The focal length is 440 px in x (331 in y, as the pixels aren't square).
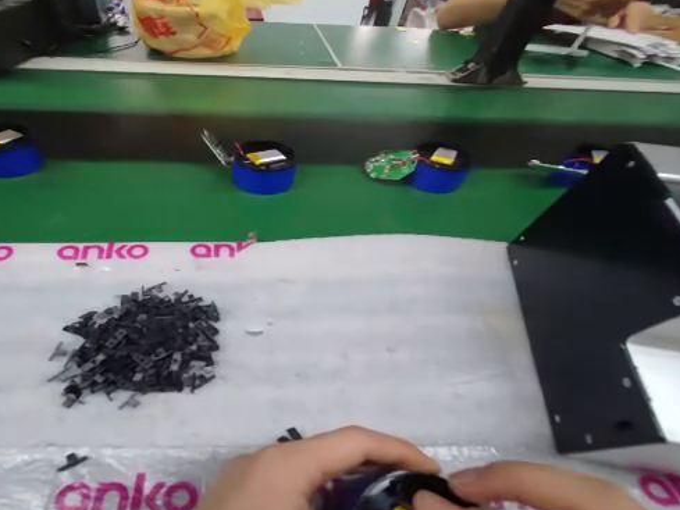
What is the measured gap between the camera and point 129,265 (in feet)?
0.967

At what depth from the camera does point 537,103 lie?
2.448ft

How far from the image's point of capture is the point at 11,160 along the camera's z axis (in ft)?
1.108

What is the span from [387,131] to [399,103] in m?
0.070

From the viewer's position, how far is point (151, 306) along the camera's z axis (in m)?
0.269

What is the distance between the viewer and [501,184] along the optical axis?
477 millimetres

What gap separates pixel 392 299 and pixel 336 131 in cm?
51.3

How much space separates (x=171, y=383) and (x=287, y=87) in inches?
21.74

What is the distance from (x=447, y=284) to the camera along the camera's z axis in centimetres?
32.7

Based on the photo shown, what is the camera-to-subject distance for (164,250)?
0.308 m

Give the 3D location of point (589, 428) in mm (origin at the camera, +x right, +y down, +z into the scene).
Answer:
(118, 110, 255)

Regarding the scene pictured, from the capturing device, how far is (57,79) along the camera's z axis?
0.514 meters

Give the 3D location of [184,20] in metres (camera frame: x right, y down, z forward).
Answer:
(-0.211, -0.426, 0.522)

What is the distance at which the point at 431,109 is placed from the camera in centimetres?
69.3

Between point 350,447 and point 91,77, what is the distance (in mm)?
646

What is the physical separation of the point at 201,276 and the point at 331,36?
67.71 inches

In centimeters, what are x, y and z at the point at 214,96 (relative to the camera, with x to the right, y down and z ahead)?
(-18.3, -30.8, 58.7)
